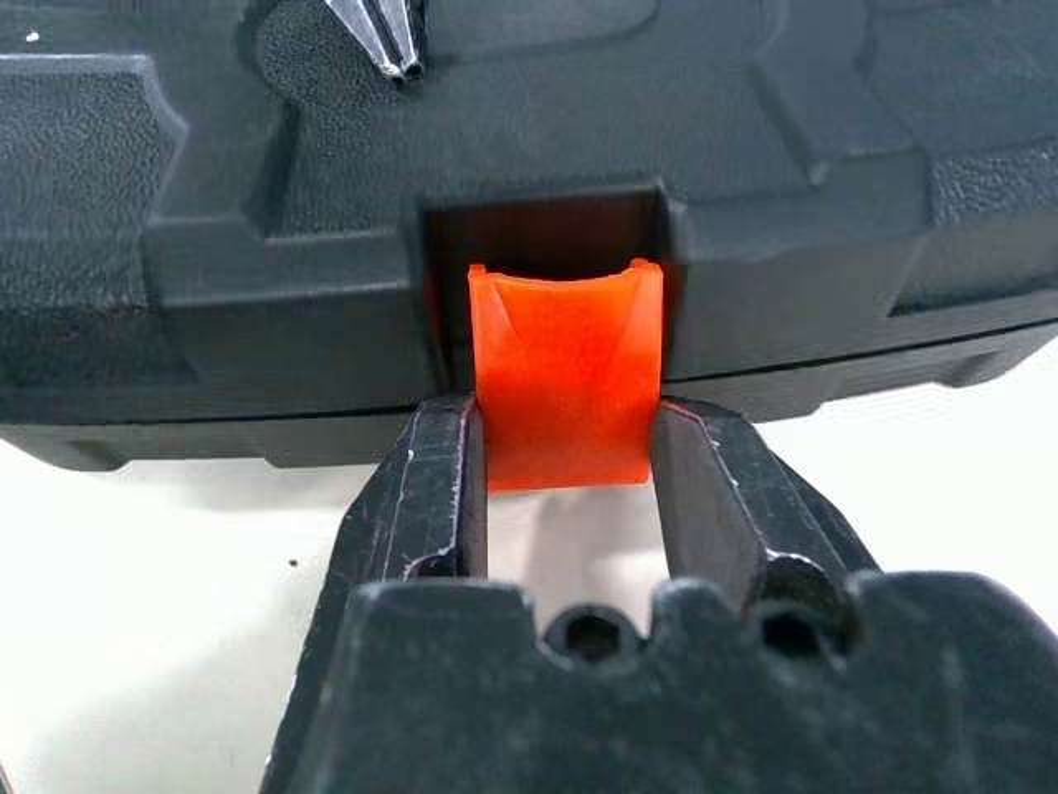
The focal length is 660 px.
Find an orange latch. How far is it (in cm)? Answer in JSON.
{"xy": [567, 351], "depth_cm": 9.5}
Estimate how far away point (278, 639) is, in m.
0.122
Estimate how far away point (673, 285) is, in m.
0.091
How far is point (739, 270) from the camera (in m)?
0.088
